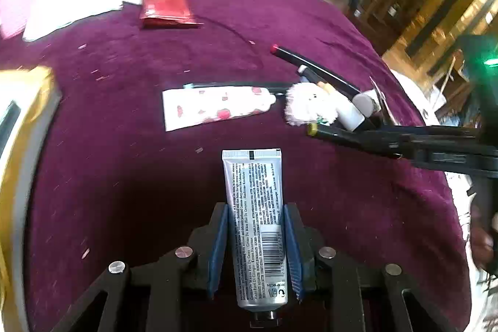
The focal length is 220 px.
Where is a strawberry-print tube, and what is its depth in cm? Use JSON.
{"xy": [216, 107], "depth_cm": 19.6}
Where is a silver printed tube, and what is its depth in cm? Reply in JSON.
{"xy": [255, 198], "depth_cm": 12.0}
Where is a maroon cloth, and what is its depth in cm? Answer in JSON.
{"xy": [125, 184], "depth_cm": 14.9}
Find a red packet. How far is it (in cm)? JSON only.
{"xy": [165, 1], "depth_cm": 25.0}
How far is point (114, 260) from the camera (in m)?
0.12
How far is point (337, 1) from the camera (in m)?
3.18
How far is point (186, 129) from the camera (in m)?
0.19
